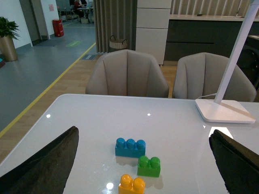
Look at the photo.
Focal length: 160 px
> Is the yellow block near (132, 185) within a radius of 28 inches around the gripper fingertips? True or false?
True.
